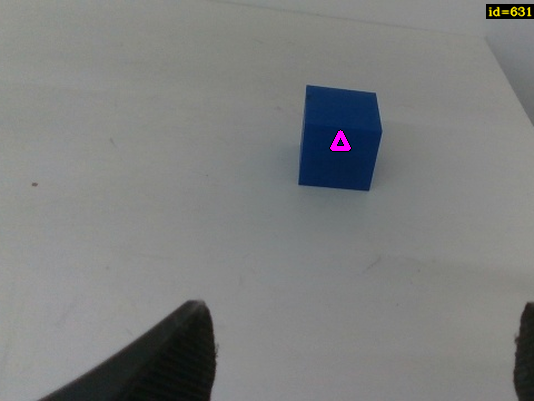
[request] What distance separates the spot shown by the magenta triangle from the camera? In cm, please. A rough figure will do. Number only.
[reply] 33
